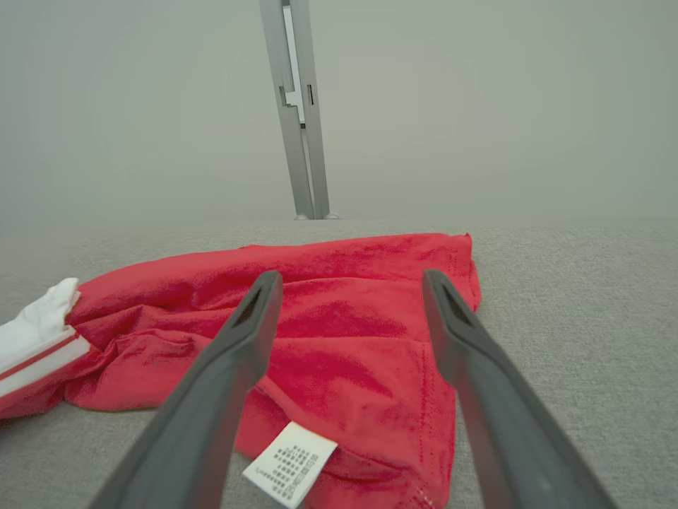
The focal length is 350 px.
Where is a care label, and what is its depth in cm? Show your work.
Pixel: (290, 462)
Endpoints: (268, 445), (316, 479)
Apparent size = √((316 - 268)² + (479 - 445)²) = 59 px
True size ≈ 2.6 cm
Distance from the camera = focal length · true size / apparent size = 350 · 2.6 / 59 = 15.4 cm
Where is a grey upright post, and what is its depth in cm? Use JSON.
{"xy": [289, 111], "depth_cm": 68.0}
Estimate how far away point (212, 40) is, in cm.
63.3
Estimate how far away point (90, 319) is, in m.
0.242
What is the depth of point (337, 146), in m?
0.702
